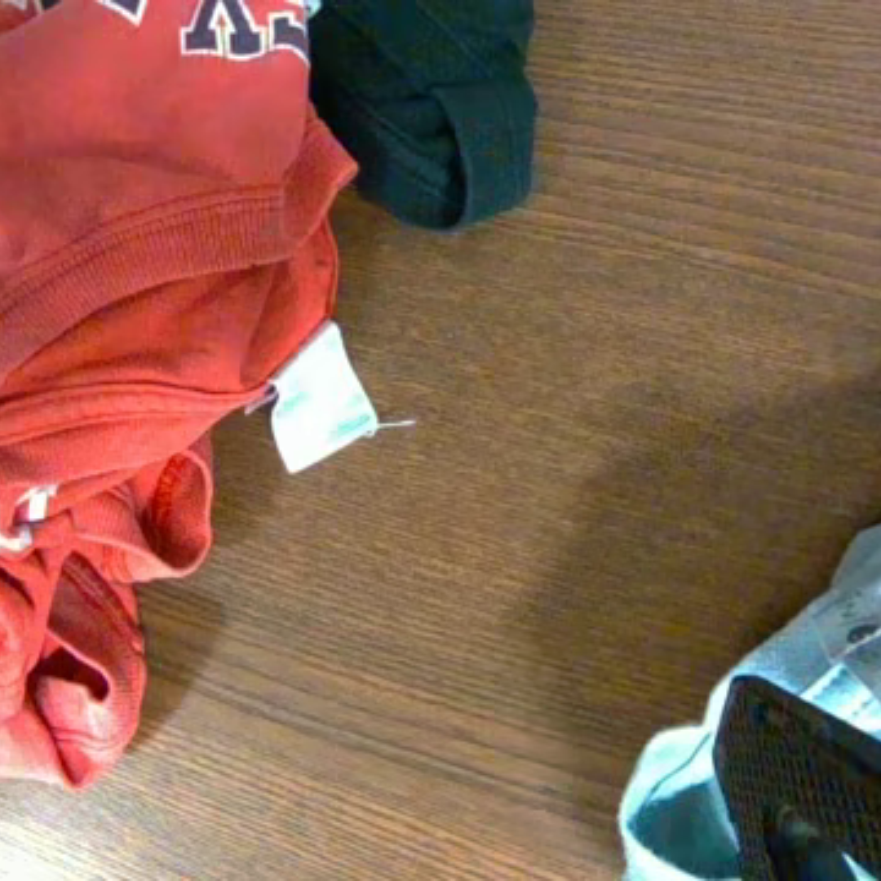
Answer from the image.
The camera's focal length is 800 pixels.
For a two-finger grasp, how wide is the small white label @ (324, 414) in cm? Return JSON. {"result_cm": 2.8}
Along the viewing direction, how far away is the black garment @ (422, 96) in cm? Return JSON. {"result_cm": 23.2}
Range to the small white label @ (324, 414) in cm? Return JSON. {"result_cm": 24.7}
